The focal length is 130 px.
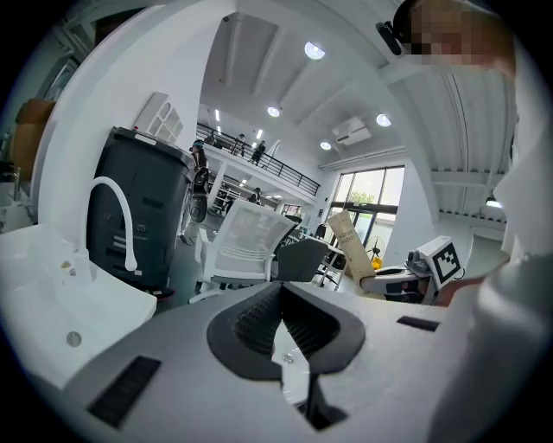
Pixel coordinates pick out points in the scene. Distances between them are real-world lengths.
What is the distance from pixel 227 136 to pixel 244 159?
1379mm

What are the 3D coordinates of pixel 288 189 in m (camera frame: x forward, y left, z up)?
(6.325, -0.480, 1.477)

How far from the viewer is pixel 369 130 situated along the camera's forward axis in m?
3.91

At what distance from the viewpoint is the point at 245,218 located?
71.6 centimetres

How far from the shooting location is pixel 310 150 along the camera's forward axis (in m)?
6.50

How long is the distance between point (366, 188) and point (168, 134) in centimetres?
647.8

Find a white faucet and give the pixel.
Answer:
(129, 232)

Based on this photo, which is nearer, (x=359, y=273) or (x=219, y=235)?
(x=359, y=273)

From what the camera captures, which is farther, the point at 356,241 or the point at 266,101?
the point at 266,101

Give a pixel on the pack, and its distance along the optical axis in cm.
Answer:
[346,247], 23.8 cm

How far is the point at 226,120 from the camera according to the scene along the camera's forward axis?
16.007 ft

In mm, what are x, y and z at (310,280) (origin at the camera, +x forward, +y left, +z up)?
(1090, -288, -547)

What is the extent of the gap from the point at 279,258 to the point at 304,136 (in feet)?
22.52

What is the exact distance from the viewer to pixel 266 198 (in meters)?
7.21

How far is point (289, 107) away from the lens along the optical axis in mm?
4601

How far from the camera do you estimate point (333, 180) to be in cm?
635.2

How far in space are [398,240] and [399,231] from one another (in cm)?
28.8

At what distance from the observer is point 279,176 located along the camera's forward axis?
20.307 feet

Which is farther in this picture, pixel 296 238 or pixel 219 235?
pixel 296 238
